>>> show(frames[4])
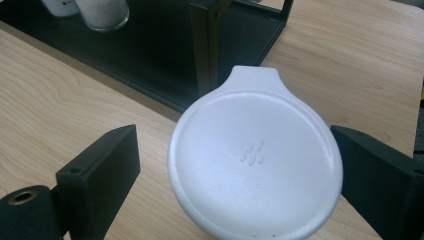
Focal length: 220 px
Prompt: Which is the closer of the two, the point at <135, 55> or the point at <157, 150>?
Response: The point at <157, 150>.

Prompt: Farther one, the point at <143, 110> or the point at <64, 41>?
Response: The point at <64, 41>.

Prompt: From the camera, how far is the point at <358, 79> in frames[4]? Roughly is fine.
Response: About 246 millimetres.

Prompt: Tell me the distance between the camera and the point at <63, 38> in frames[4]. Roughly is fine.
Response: About 295 millimetres.

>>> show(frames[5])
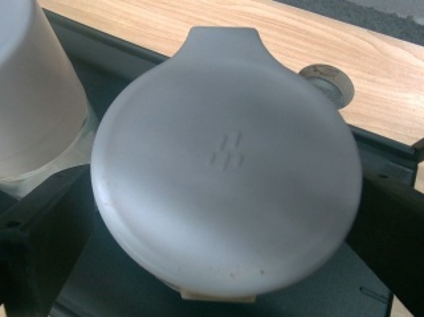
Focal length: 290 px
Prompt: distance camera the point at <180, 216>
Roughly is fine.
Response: About 67 millimetres.

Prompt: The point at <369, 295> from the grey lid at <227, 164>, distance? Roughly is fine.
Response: About 170 millimetres.

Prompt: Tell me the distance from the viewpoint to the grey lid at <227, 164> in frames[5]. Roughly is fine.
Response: About 73 millimetres.

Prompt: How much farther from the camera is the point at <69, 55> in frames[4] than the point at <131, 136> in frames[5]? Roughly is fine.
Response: 208 millimetres.

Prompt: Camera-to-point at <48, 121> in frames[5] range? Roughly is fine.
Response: About 101 millimetres.

